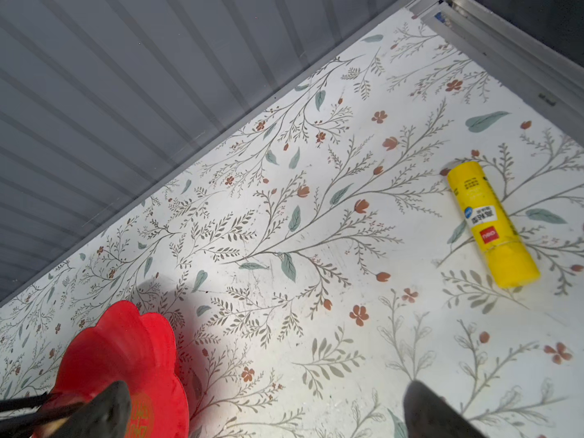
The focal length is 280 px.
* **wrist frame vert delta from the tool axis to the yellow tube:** Up by 0.6cm
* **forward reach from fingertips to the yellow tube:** 12.3cm
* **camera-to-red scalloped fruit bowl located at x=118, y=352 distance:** 37.1cm
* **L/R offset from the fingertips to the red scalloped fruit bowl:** Left by 19.8cm
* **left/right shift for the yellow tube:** Right by 16.9cm
